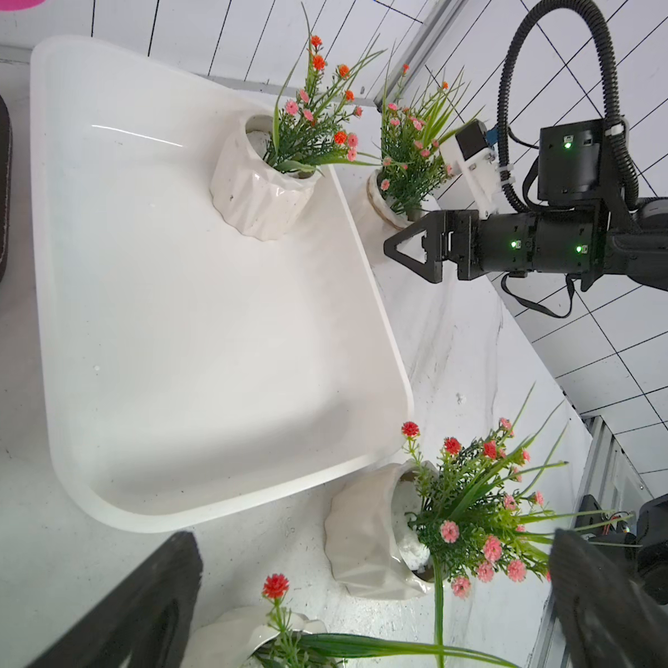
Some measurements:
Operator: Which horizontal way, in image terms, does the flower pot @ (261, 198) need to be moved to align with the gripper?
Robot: right
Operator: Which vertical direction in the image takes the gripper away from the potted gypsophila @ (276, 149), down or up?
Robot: down
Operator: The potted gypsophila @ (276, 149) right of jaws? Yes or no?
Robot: no
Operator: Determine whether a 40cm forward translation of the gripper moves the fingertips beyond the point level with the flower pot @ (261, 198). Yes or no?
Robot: yes
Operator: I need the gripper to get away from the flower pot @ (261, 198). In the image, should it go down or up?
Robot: down
